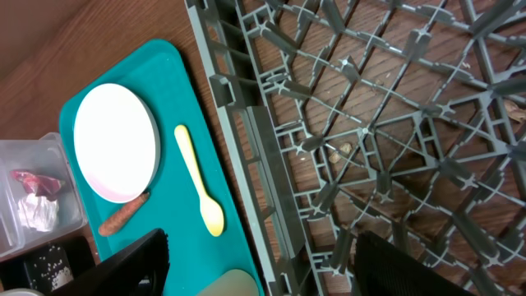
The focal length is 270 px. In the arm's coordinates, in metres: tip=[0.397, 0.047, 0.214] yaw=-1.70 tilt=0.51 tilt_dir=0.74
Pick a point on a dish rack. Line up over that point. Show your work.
Dish rack: pixel (393, 171)
Where the gripper would land: (337, 159)
Error right in the picture ≈ 0.054 m
Error up in the picture ≈ -0.007 m
Picture right, in the arm's axes = (cos(yaw), sin(yaw)) = (cos(-1.70), sin(-1.70)) = (-0.129, -0.992)
Picture up, in the arm's axes = (-sin(yaw), cos(yaw)) = (0.992, -0.129)
Move = error right × picture right + error up × picture up = 0.054 × (-0.129, -0.992) + (-0.007) × (0.992, -0.129) = (-0.014, -0.053) m
Target = tip + move = (0.397, 0.047) + (-0.014, -0.053) = (0.383, -0.006) m
Distance to move = √((-0.014)² + (-0.053)²) = 0.055 m
Lined up before moving (within 0.02 m)? 0.055 ≥ 0.02, so no
